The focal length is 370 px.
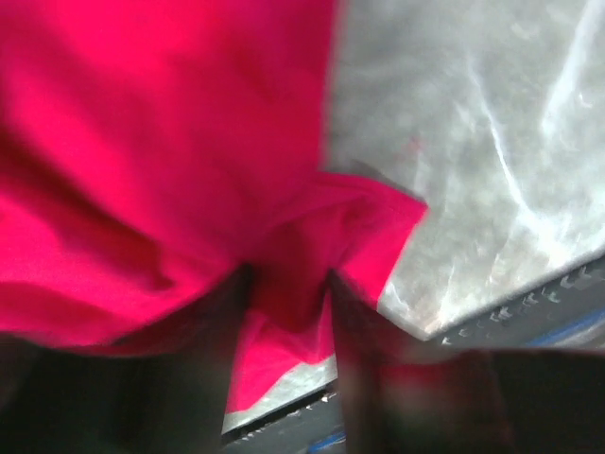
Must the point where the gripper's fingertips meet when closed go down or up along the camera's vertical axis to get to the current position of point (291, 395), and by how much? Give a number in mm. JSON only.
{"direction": "down", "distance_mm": 88}

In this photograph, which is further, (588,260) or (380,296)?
(588,260)

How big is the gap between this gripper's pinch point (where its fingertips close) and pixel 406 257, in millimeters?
58

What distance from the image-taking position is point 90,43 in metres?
0.088

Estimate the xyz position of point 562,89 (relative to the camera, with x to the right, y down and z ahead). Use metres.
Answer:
(0.091, -0.049, 0.128)

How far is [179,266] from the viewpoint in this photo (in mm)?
135

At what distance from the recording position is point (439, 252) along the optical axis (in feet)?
0.562

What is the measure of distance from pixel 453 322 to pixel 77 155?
0.204m

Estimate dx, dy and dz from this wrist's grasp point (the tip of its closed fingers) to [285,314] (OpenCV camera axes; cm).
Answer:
(0.0, 1.4, -1.0)

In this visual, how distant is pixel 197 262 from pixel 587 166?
0.166 metres

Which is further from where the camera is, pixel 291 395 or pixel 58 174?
pixel 291 395

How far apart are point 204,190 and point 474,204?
11.0 centimetres

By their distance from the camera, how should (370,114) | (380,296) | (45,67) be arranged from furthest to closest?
(380,296) → (370,114) → (45,67)

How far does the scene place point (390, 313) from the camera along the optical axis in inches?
7.71

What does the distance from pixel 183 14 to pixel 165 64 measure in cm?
1.3

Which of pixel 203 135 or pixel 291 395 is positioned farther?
pixel 291 395

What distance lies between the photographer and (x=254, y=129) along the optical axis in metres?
0.110

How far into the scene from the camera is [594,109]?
0.448 ft

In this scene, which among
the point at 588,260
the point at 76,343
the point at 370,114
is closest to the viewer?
the point at 370,114

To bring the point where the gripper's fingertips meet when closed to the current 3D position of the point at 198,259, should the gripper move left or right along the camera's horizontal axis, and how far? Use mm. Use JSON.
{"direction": "left", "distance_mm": 31}

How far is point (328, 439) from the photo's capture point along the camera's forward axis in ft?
0.931

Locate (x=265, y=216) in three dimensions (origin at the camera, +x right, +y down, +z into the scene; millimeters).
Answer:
(-13, -5, 129)

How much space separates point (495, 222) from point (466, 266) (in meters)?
0.028

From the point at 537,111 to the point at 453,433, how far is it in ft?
0.453

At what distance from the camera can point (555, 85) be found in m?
0.126

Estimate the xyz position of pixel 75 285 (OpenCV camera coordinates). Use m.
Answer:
(-0.081, 0.020, 0.131)

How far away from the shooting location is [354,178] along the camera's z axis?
0.131 meters
